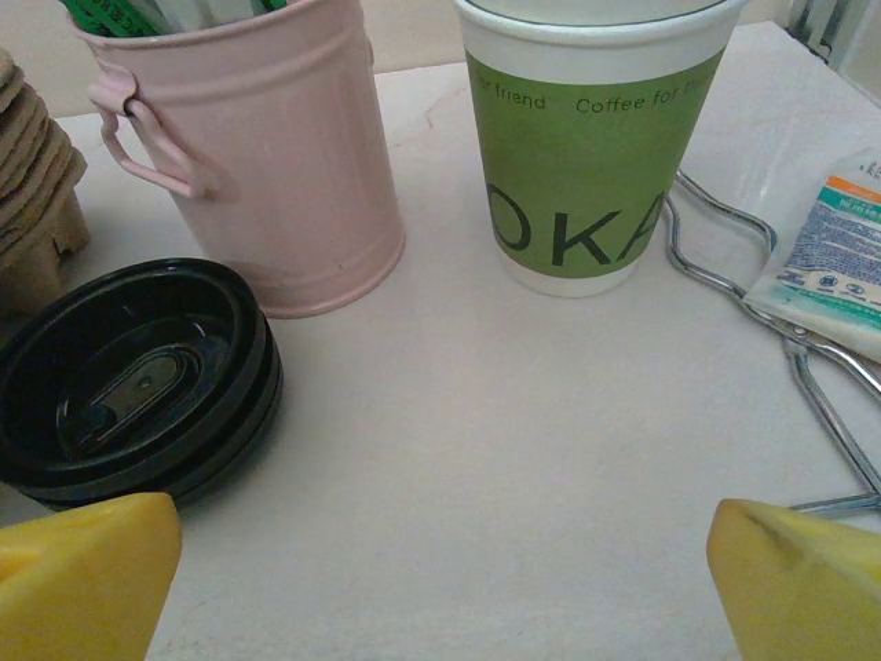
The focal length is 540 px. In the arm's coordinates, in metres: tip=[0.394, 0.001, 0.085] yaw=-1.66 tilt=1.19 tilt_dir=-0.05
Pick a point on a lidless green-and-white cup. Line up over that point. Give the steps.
Lidless green-and-white cup: at (599, 153)
Where the gripper would land: (469, 627)
Offset right in the picture ≈ 0.047 m
Offset up in the picture ≈ 0.113 m
Picture right, in the arm's axes = (cos(yaw), sin(yaw)) = (cos(-1.66), sin(-1.66)) = (-0.089, -0.996)
Picture up, in the arm's axes = (-sin(yaw), cos(yaw)) = (0.996, -0.089)
Move = offset right × picture right + offset up × picture up = 0.047 × (-0.089, -0.996) + 0.113 × (0.996, -0.089) = (0.108, -0.057) m
Goal = tip + move = (0.394, 0.001) + (0.108, -0.057) = (0.502, -0.056) m
Distance to move = √(0.108² + (-0.057)²) = 0.122 m
Lined up to begin with (within 0.02 m)? 0.122 ≥ 0.02, so no
